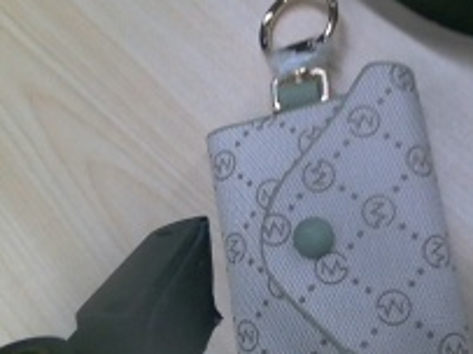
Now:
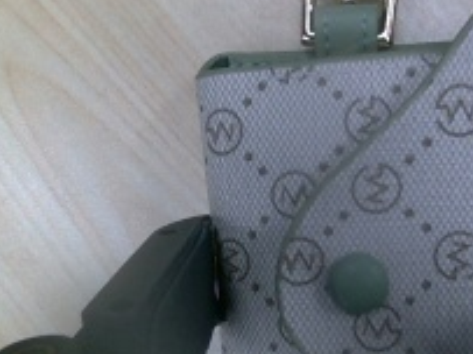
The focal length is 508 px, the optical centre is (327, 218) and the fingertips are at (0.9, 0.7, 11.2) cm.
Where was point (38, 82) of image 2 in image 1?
[107, 169]
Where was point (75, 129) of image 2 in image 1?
[130, 195]
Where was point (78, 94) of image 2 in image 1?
[133, 172]
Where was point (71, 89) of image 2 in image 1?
[128, 170]
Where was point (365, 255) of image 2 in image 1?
[316, 218]
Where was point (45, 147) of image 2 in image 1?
[110, 211]
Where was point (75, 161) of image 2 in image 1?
[130, 217]
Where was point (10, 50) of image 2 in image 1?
[90, 152]
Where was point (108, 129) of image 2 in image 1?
[152, 191]
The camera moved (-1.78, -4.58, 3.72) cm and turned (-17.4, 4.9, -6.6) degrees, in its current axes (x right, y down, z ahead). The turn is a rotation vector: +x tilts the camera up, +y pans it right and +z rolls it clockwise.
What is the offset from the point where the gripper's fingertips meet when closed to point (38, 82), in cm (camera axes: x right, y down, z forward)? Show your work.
Match in image 1: (107, 169)
Lens distortion: small
Without the rotation = (107, 169) rotated by (17.4, -4.9, 6.6) degrees = (48, -35)
Shift in y = -35 − 82 = -117 px
Pixels from centre = -35 − 218 = -253 px
Depth = (focal length × move down − pixels from centre × move ahead) ÷ shift = (508 × (-4.58) − (-253) × 3.72) ÷ (-117) = (-2326.64 − (-941.16)) ÷ (-117) = -1385.48 ÷ (-117) = 11.8 cm
Right of the camera = (x − centre x) × depth ÷ focal length = (38 − 327) × 11.8 ÷ 508 = -6.7 cm
Down from the camera = (y − centre y) × depth ÷ focal length = (82 − 218) × 11.8 ÷ 508 = -3.2 cm
From the fingertips = (right, down, depth) − fingertips = (-6.7, -3.2, 11.8) − (0.9, 0.7, 11.2) = (-7.6, -3.9, 0.6) cm
Is that point where the fingertips would close? no
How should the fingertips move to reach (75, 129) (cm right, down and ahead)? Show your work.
Match in image 1: (130, 195)
Lens distortion: small
Without the rotation = (130, 195) rotated by (17.4, -4.9, 6.6) degrees = (75, 0)
Shift in y = 0 − 129 = -129 px
Pixels from centre = 0 − 218 = -218 px
Depth = (focal length × move down − pixels from centre × move ahead) ÷ shift = (508 × (-4.58) − (-218) × 3.72) ÷ (-129) = (-2326.64 − (-810.96)) ÷ (-129) = -1515.68 ÷ (-129) = 11.7 cm
Right of the camera = (x − centre x) × depth ÷ focal length = (75 − 327) × 11.7 ÷ 508 = -5.8 cm
Down from the camera = (y − centre y) × depth ÷ focal length = (129 − 218) × 11.7 ÷ 508 = -2.0 cm
From the fingertips = (right, down, depth) − fingertips = (-5.8, -2.0, 11.7) − (0.9, 0.7, 11.2) = (-6.7, -2.7, 0.5) cm
Is that point where the fingertips would close? no
